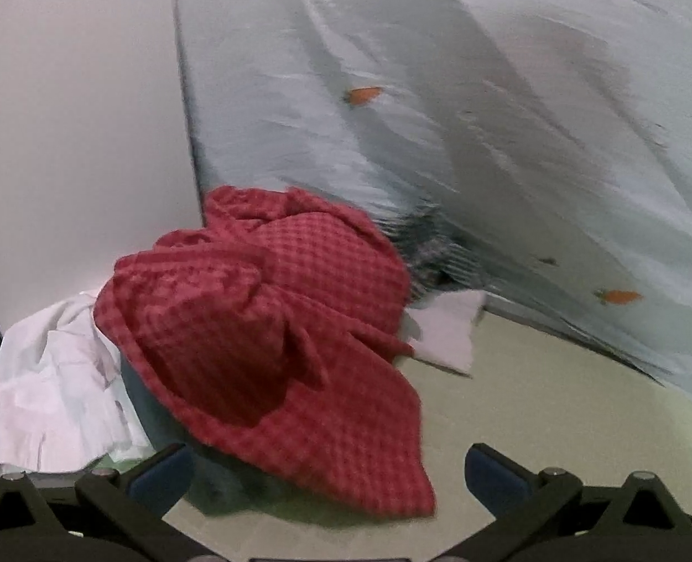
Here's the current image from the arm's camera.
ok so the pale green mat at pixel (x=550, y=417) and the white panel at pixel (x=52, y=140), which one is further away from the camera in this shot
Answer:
The white panel.
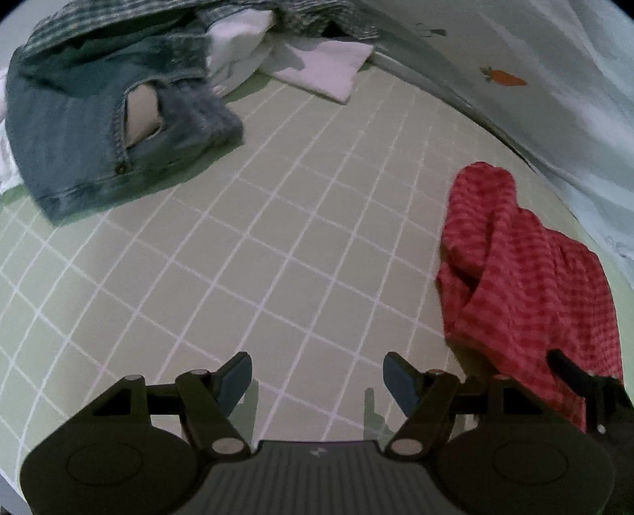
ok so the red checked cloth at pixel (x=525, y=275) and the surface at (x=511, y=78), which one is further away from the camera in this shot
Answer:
The surface at (x=511, y=78).
